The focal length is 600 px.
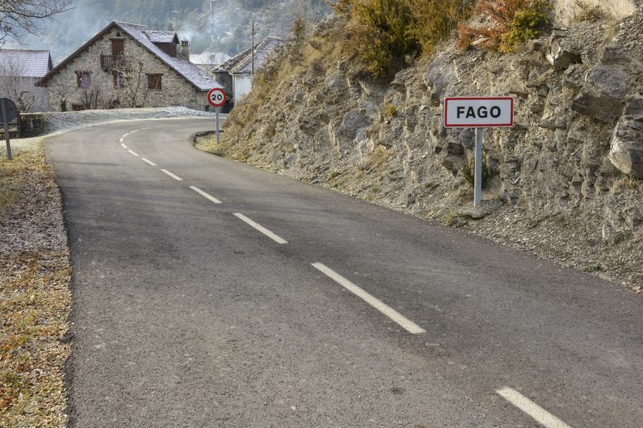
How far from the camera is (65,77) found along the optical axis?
5988 centimetres

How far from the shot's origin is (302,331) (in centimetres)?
555

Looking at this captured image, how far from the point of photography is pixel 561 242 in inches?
335

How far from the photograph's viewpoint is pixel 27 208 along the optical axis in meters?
11.2

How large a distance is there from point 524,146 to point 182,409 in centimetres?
799

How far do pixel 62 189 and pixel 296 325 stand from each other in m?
9.64

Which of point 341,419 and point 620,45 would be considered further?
point 620,45

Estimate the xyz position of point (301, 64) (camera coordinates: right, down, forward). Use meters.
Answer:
(-0.71, -5.40, 21.59)

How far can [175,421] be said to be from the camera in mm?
4012

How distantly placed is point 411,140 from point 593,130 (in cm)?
526

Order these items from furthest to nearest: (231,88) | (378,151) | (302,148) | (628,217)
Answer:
(231,88), (302,148), (378,151), (628,217)

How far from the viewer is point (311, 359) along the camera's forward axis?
4965mm

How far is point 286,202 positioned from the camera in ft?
40.5

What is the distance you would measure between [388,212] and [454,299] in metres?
5.21

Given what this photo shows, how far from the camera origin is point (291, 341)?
5.32m

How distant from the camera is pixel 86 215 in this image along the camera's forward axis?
10641 mm

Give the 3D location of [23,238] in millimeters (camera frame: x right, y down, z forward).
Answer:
(-4541, 369, 9117)

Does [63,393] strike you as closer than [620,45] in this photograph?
Yes

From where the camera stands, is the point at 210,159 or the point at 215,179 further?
the point at 210,159

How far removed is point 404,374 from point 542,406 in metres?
1.03

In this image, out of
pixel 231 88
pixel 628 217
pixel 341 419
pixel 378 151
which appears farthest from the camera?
pixel 231 88

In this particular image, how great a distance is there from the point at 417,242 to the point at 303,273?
7.80 ft

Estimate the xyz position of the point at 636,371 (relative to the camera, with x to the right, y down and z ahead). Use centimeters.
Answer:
(249, 125, 473)
